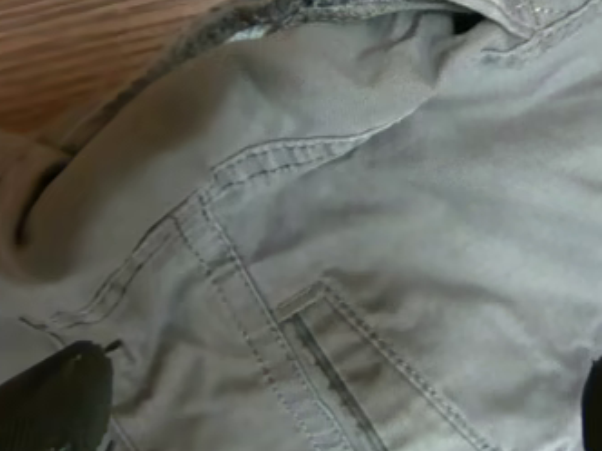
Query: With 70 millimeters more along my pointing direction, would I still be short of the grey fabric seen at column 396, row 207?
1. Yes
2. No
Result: 1.
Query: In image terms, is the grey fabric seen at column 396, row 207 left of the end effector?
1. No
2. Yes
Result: 1.
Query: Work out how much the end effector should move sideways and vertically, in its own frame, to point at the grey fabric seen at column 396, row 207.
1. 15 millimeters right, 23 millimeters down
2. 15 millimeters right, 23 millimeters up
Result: 1.
